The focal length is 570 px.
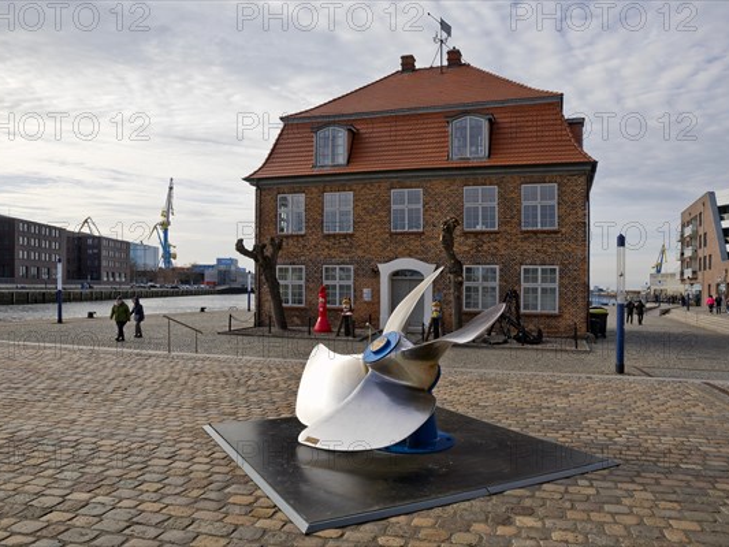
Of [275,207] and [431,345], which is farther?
[275,207]

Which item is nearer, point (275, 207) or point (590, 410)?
point (590, 410)

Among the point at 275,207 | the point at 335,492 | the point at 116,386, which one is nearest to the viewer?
the point at 335,492

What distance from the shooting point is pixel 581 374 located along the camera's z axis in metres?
12.5

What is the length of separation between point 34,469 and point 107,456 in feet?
2.34

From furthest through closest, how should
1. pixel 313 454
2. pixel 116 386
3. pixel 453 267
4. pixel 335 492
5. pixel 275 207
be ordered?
1. pixel 275 207
2. pixel 453 267
3. pixel 116 386
4. pixel 313 454
5. pixel 335 492

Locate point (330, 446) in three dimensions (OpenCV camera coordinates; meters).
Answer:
(-0.35, 1.78, 5.88)

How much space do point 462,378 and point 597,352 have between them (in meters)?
7.55

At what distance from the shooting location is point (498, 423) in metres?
7.84

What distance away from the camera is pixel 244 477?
560 cm

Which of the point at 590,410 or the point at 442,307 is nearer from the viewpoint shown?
the point at 590,410

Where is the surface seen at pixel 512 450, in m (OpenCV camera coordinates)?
(1.65, 1.98, 6.37)

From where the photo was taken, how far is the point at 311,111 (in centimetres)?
2534

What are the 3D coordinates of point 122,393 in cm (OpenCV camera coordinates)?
(-415, 205, 984)

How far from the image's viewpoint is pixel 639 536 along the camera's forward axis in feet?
14.2

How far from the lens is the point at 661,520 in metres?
4.61

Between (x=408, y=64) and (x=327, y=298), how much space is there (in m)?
12.2

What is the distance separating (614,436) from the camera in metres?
7.13

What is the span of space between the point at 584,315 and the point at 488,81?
1068 cm

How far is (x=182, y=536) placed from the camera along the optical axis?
169 inches

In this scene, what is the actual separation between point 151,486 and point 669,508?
15.2 feet

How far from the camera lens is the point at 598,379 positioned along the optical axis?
11.7 meters

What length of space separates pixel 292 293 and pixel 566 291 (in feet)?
36.2
